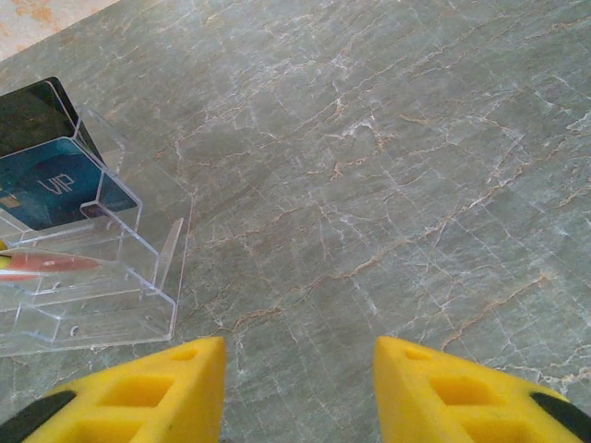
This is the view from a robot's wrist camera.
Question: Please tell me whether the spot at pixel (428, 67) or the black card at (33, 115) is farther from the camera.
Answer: The spot at pixel (428, 67) lies farther out.

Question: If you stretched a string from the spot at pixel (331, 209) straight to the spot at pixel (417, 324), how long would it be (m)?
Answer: I get 0.083 metres.

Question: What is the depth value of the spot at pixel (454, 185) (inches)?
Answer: Maybe 7.9 inches.

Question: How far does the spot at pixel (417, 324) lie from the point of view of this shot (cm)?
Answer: About 17.4 centimetres.

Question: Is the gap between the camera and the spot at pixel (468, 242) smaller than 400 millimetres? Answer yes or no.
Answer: Yes

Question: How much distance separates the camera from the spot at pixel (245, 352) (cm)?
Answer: 19.8 centimetres.

